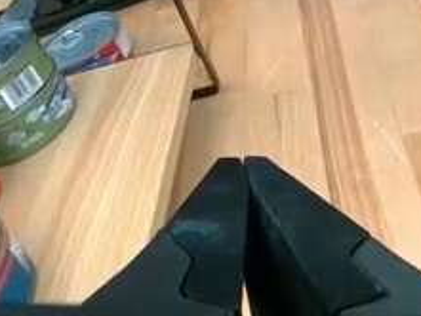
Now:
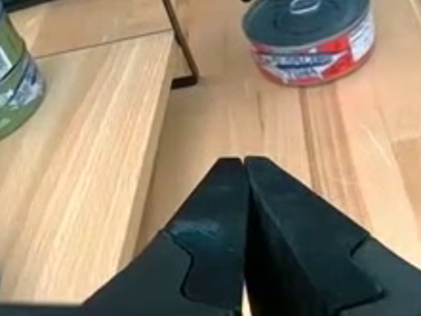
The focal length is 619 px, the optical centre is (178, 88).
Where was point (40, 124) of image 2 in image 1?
[72, 136]
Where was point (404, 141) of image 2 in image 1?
[415, 134]
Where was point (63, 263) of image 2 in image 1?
[93, 262]
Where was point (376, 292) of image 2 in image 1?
on the gripper
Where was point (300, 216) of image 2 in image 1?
on the gripper
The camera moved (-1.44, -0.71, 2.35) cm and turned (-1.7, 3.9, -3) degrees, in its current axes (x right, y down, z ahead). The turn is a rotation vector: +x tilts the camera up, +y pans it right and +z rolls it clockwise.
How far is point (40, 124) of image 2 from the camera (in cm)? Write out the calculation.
Same point in image 1: (72, 136)
Lens distortion: small
With the camera's turn undone = (72, 136) rotated by (1.7, -3.9, 3) degrees = (26, 111)
Parallax in x = 26 - 40 = -14 px
Pixels from centre = 26 - 178 = -152 px
Depth = (focal length · move right - pixels from centre · move ahead) / parallax = (619 · (-1.44) - (-152) · 2.35) / (-14) = (-891.36 - (-357.2)) / (-14) = -534.16 / (-14) = 38.2 cm
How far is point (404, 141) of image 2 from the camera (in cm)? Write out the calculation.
Same point in image 1: (415, 134)
Lens distortion: small
With the camera's turn undone = (415, 134) rotated by (1.7, -3.9, 3) degrees = (365, 126)
Parallax in x = 365 - 404 = -39 px
Pixels from centre = 365 - 178 = 187 px
Depth = (focal length · move right - pixels from centre · move ahead) / parallax = (619 · (-1.44) - 187 · 2.35) / (-39) = (-891.36 - 439.45) / (-39) = -1330.81 / (-39) = 34.1 cm
